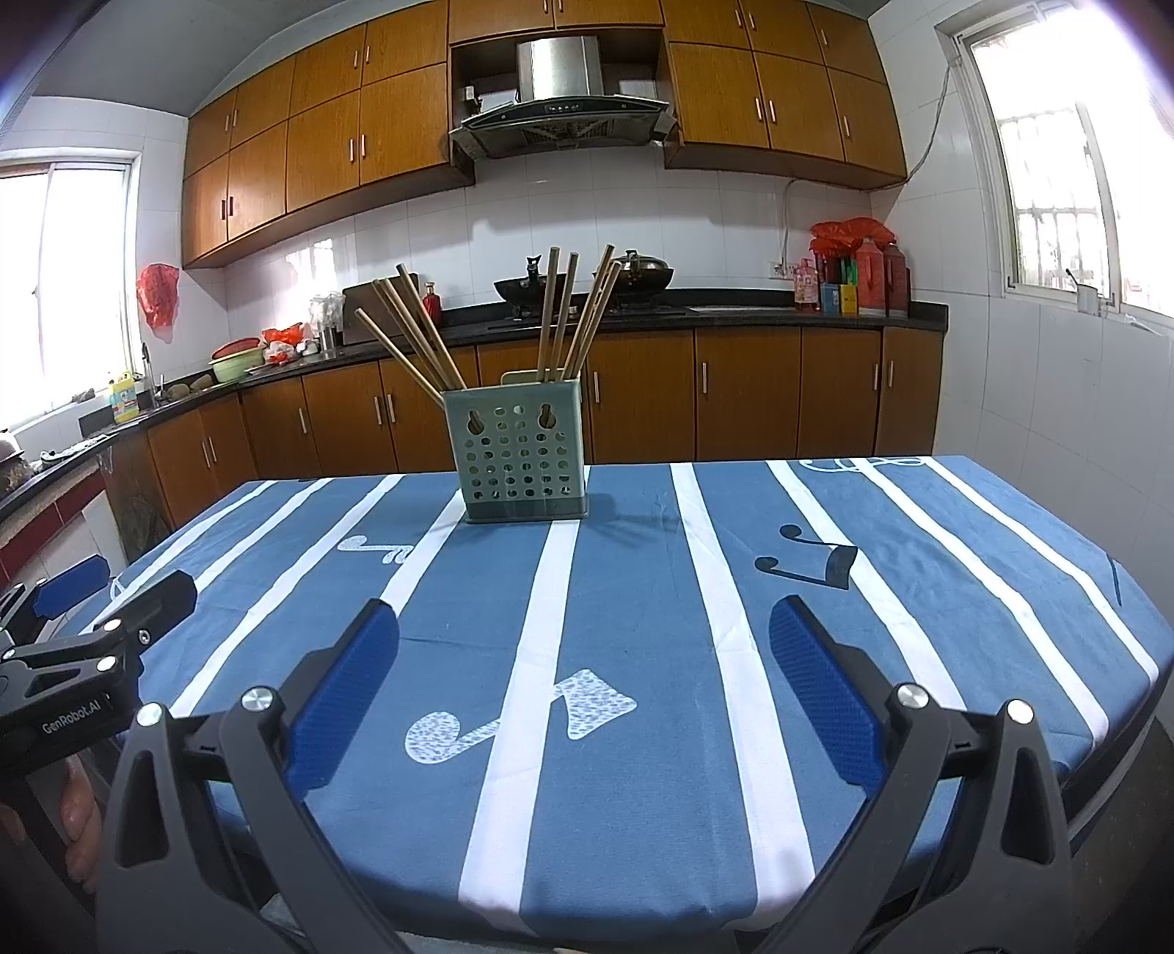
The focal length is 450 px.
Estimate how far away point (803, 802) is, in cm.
15.9
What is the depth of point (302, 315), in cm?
194.4
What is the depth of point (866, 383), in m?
1.50
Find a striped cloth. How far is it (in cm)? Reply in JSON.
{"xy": [585, 750], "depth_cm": 20.9}
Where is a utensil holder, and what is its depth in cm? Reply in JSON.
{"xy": [515, 435], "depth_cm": 42.5}
